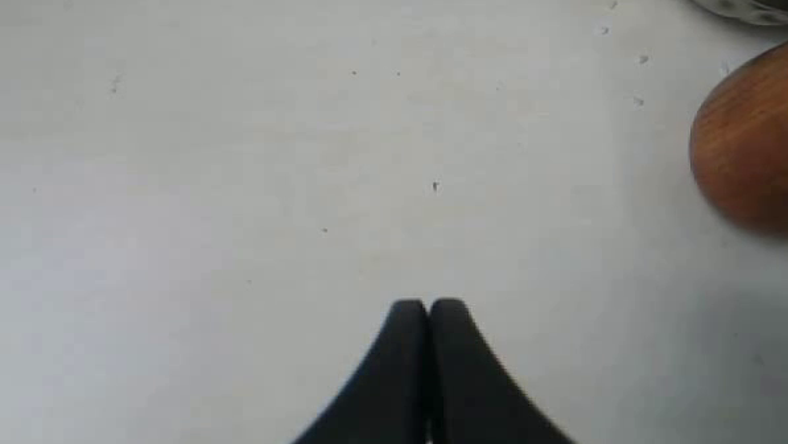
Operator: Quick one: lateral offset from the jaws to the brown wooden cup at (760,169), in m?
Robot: right: 0.118
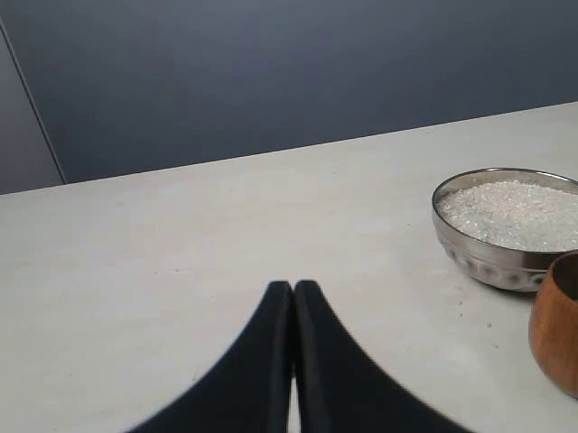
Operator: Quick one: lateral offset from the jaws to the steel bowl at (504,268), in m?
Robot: right: 0.161
